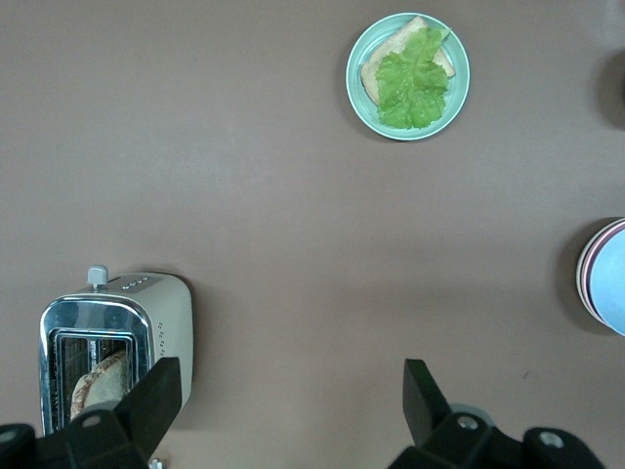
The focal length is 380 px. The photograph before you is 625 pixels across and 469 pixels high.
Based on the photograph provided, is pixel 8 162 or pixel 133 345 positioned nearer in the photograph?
pixel 133 345

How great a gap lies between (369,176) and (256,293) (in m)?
0.282

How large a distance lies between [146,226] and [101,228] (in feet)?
0.267

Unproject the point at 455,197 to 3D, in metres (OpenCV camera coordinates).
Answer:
(0.239, -0.070, 0.645)

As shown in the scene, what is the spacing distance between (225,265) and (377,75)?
40.2 cm

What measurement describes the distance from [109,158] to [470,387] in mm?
753

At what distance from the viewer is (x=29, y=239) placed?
66.0 cm

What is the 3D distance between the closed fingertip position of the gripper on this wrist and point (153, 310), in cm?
42.2

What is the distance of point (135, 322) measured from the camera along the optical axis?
49.8 cm

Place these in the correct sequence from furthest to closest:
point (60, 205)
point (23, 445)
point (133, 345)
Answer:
1. point (60, 205)
2. point (133, 345)
3. point (23, 445)

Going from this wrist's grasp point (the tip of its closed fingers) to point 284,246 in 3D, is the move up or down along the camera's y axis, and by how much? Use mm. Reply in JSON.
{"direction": "up", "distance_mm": 48}

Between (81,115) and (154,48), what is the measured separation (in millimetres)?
169

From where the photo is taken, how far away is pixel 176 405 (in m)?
0.147

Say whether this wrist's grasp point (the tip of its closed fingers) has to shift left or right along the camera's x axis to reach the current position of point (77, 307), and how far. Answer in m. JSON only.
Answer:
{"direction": "left", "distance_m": 0.304}

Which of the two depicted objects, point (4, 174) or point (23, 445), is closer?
point (23, 445)

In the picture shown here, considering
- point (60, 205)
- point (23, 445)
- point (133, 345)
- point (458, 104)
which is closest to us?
point (23, 445)

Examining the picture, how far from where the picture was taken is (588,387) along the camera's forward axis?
0.680m

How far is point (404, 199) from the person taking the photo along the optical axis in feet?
2.120

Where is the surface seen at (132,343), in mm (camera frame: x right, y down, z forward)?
(-244, 140, 502)

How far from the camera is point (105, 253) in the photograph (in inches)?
26.06

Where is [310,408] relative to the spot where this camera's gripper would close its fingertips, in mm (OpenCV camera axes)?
(0, 249, 525)

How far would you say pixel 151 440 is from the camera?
12.6 cm

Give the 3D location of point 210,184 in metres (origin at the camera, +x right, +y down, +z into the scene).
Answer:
(-0.180, -0.093, 0.647)

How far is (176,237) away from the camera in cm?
65.8

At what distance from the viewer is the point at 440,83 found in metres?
0.594

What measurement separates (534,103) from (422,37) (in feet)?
0.727

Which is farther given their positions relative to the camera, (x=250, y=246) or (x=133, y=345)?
(x=250, y=246)
